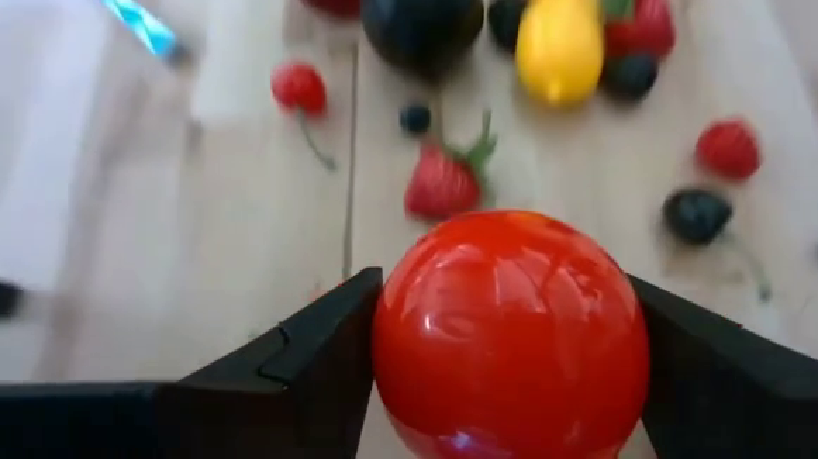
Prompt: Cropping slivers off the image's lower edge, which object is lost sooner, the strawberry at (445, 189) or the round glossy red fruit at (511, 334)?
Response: the round glossy red fruit

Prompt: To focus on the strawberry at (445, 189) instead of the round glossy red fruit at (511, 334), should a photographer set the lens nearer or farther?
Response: farther

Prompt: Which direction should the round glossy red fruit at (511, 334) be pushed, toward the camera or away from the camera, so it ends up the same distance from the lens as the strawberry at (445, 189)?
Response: away from the camera

